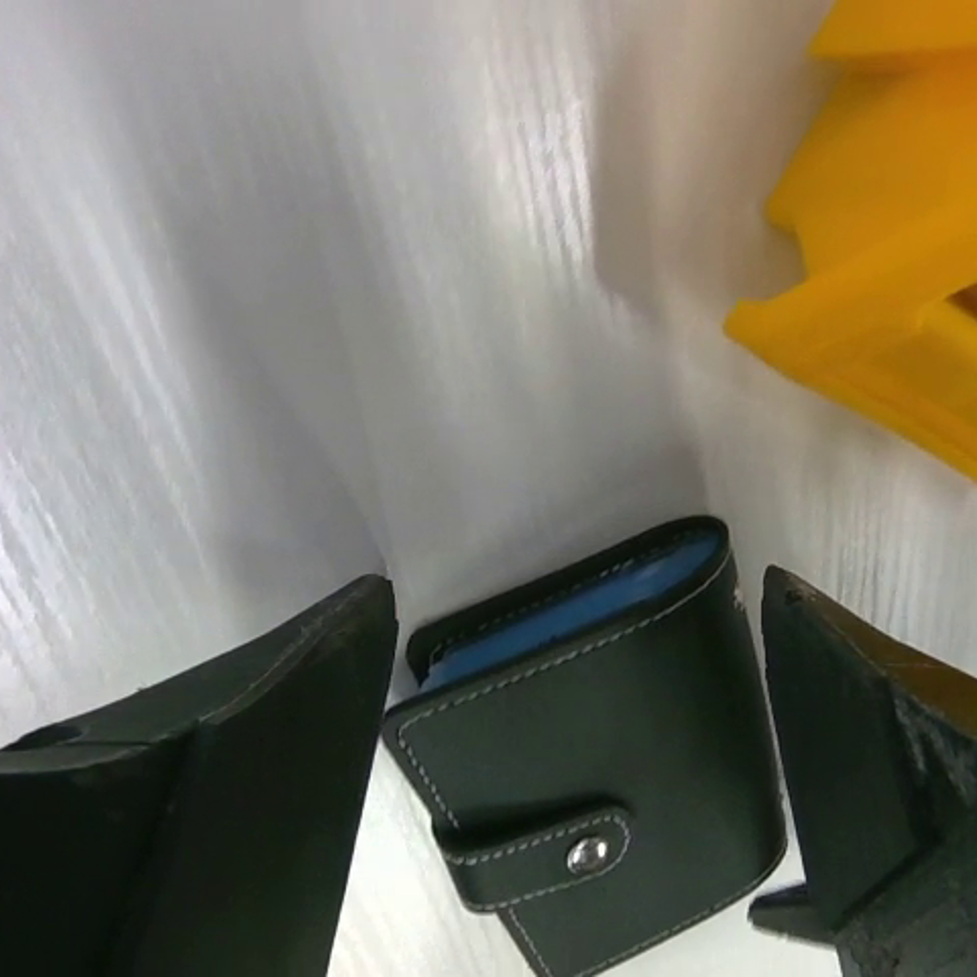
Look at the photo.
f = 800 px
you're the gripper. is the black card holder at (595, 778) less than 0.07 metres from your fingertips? yes
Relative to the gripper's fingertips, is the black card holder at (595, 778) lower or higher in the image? lower
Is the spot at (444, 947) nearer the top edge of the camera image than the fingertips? no
